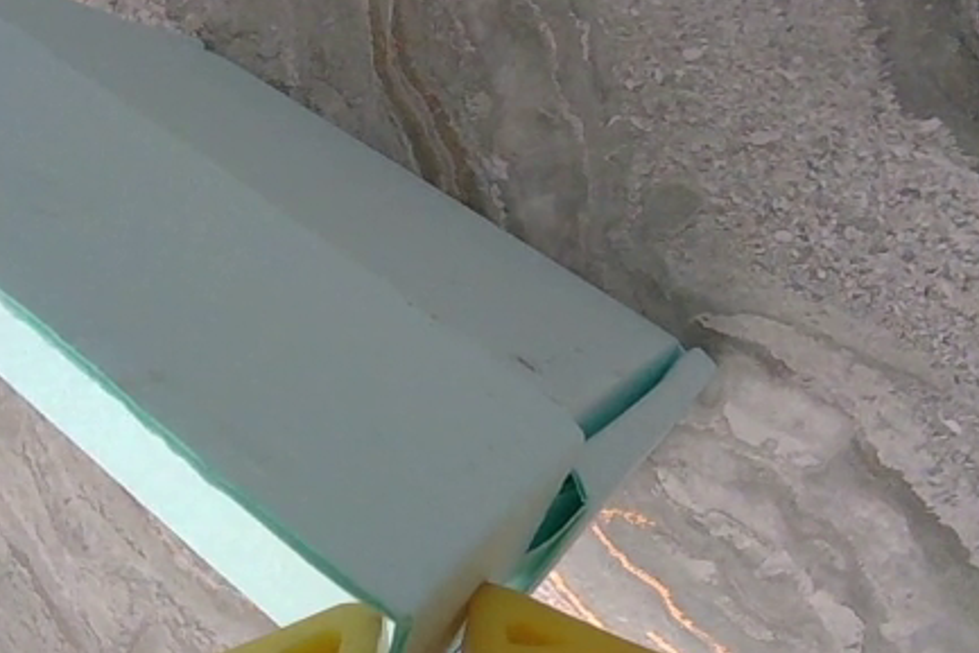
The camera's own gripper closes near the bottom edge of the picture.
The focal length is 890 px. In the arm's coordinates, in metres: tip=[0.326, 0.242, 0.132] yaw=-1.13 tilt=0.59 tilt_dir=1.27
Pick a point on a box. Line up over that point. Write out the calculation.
Box: at (139, 263)
Going straight down, the gripper lands at: (420, 640)
Gap right in the picture ~ -0.041 m
Gap up in the picture ~ 0.040 m
Picture right, in the arm's axes = (cos(yaw), sin(yaw)) = (cos(-1.13), sin(-1.13)) = (0.427, -0.904)
Picture up, in the arm's axes = (-sin(yaw), cos(yaw)) = (0.904, 0.427)
Move = gap right * picture right + gap up * picture up = -0.041 * (0.427, -0.904) + 0.040 * (0.904, 0.427) = (0.019, 0.054) m
Goal = tip + move = (0.326, 0.242) + (0.019, 0.054) = (0.345, 0.296) m
Length of the move = sqrt(0.019**2 + 0.054**2) = 0.057 m
Lined up before moving (within 0.02 m)? 0.057 >= 0.02, so no
